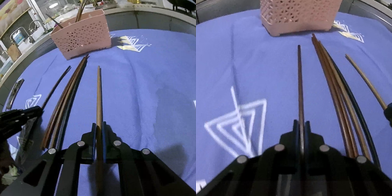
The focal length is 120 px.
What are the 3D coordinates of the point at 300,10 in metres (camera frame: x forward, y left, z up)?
(0.175, -0.008, 0.159)

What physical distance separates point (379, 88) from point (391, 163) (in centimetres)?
13.1

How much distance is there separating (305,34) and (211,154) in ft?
0.84

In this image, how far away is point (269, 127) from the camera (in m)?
0.12

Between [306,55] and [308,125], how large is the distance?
0.12m

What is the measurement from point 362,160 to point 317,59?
163 mm

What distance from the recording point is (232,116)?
122 mm

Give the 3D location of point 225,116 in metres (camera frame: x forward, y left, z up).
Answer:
(0.120, 0.079, -0.021)

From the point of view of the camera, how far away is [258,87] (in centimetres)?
14.5

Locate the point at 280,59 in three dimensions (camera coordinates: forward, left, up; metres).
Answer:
(0.175, 0.022, 0.059)

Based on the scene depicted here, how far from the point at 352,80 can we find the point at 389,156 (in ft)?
0.44

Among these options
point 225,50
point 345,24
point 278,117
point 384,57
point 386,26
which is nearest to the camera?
point 278,117

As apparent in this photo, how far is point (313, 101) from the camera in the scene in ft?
0.48

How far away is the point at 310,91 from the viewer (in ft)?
0.50

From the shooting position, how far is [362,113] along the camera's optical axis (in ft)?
0.48

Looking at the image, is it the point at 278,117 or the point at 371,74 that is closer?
the point at 278,117

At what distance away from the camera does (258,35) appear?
20.4 centimetres

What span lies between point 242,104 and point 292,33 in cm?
17.1

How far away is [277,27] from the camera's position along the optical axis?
19.2 cm

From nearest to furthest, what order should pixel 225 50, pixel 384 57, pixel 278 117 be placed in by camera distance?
pixel 278 117, pixel 225 50, pixel 384 57

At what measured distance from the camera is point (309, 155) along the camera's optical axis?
7.4 centimetres

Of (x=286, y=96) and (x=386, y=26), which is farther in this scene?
(x=386, y=26)

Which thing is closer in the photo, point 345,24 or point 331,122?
point 331,122
